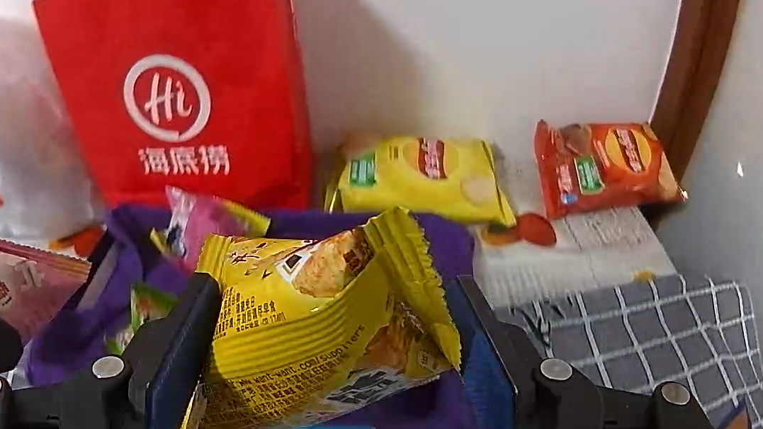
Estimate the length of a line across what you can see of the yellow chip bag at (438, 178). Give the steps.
True size ≈ 16.2 cm
Edges: (341, 170), (498, 183)
Size in the image = √((498 − 341)² + (183 − 170)²) = 158 px
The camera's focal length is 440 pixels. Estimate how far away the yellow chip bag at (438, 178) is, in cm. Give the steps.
Distance = focal length × true size / size in the image = 440 × 16.2 / 158 = 45.1 cm
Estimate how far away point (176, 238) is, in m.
0.363
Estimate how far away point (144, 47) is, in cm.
33.0
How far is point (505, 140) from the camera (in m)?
0.498
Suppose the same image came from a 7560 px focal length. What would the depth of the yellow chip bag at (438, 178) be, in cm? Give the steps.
Distance = focal length × true size / size in the image = 7560 × 16.2 / 158 = 775.1 cm
